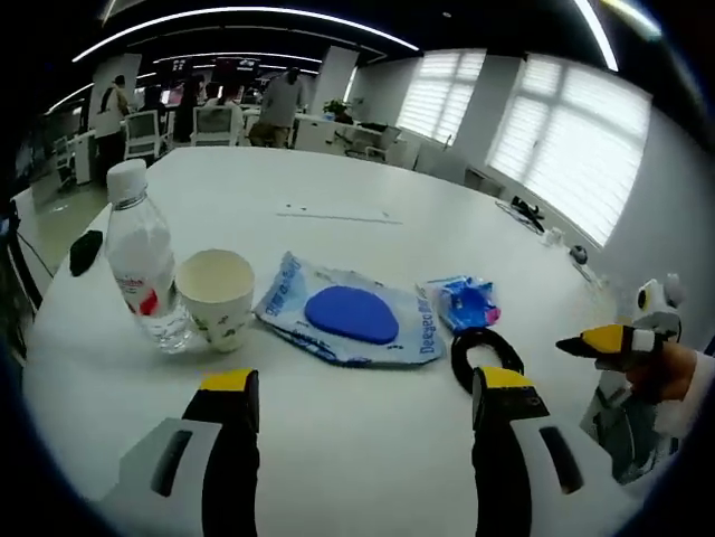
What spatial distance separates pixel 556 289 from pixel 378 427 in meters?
0.710

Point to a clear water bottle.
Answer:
[140,269]

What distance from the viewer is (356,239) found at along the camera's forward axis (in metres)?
0.427

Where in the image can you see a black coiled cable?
(483, 355)

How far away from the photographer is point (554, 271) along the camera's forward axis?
2.280 ft

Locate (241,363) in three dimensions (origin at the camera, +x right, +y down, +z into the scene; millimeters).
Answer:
(-120, 93, 192)

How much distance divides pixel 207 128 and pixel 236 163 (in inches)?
68.53

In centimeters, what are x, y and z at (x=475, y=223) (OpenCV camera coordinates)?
(38.1, -15.2, 75.1)

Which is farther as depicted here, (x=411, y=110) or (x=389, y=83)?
(x=389, y=83)

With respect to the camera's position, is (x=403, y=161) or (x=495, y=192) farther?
(x=403, y=161)

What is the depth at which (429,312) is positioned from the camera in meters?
0.292

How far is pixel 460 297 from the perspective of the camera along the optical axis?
34.9cm

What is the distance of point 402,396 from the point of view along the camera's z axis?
8.42 inches

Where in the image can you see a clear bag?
(352, 317)

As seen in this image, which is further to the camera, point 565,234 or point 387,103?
point 387,103

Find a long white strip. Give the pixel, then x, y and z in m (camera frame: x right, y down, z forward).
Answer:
[335, 213], at (-0.064, -0.114, 0.490)

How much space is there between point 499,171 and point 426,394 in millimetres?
2793

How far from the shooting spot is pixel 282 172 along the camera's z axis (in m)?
0.612

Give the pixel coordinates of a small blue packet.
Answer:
(467, 302)

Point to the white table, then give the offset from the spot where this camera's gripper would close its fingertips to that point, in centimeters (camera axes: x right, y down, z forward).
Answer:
(369, 241), offset (0.9, -9.8, 31.2)

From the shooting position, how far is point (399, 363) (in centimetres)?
23.6

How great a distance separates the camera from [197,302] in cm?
14.2

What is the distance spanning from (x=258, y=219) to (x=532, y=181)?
2.573 m
